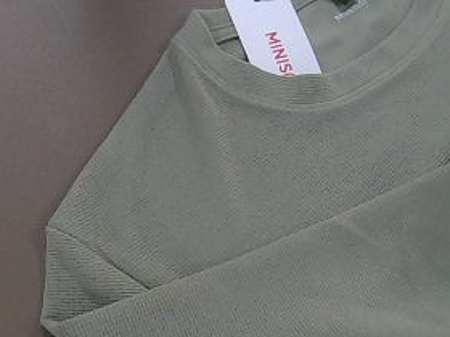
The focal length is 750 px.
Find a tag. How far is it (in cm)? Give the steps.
Position in the image: (269, 28)
Edges: (243, 48), (300, 24)
Apparent size = sqrt((300 - 243)^2 + (48 - 24)^2) = 62 px
True size: about 4.0 cm
Distance = focal length * true size / apparent size = 750 * 4.0 / 62 = 48.4 cm
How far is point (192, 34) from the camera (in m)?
0.449
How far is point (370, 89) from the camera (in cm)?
45.3
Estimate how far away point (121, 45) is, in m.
0.446
